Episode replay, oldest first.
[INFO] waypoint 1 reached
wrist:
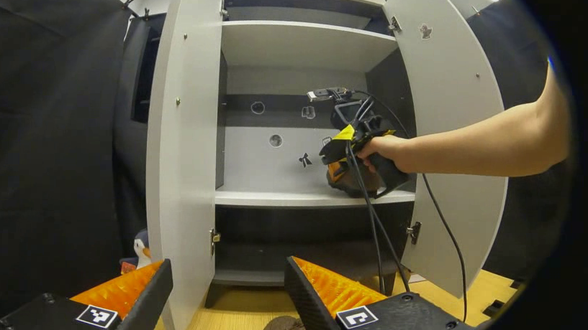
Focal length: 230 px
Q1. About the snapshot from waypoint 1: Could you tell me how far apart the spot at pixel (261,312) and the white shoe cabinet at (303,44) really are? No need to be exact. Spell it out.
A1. Eight hundred fifteen millimetres.

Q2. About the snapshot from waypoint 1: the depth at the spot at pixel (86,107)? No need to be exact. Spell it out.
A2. Five hundred eighty-seven millimetres.

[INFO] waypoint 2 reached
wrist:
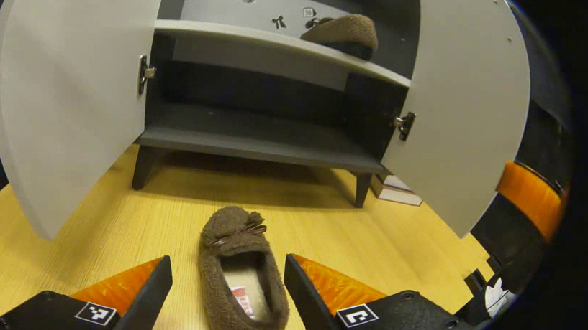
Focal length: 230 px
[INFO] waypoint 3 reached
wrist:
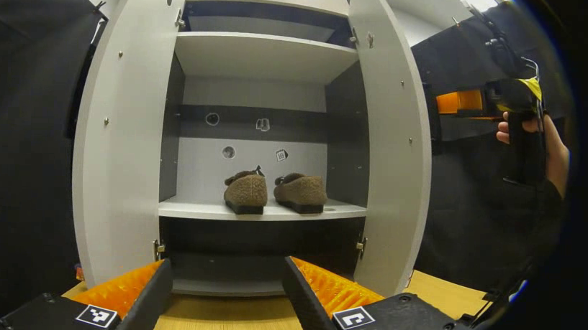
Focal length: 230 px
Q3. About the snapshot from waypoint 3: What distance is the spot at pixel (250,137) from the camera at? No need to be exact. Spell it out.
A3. Seven hundred twenty-three millimetres.

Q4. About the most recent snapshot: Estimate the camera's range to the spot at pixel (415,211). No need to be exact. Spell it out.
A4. Three hundred seventy-two millimetres.

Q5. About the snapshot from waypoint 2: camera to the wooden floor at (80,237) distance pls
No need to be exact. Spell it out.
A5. Two hundred six millimetres.

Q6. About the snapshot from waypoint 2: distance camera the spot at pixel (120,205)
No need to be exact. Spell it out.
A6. Three hundred millimetres.

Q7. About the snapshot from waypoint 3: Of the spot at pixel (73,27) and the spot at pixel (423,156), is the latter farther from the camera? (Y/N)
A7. N.

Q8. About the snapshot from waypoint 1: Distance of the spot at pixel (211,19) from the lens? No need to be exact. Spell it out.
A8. Three hundred forty-eight millimetres.

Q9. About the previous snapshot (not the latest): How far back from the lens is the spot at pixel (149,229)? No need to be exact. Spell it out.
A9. Two hundred eighty-four millimetres.

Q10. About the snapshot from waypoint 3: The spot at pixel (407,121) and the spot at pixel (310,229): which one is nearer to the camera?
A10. The spot at pixel (407,121).

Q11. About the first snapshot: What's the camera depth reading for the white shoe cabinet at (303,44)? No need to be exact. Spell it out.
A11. Five hundred seventy-nine millimetres.

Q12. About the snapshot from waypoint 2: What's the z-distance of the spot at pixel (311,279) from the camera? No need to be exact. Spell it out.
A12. One hundred eighteen millimetres.

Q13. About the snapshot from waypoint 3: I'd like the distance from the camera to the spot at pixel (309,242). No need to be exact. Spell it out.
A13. Seven hundred fifty millimetres.

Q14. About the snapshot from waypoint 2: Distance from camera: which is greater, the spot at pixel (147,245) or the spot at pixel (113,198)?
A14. The spot at pixel (113,198).

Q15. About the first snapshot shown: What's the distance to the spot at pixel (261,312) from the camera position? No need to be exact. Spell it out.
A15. Four hundred fifty millimetres.

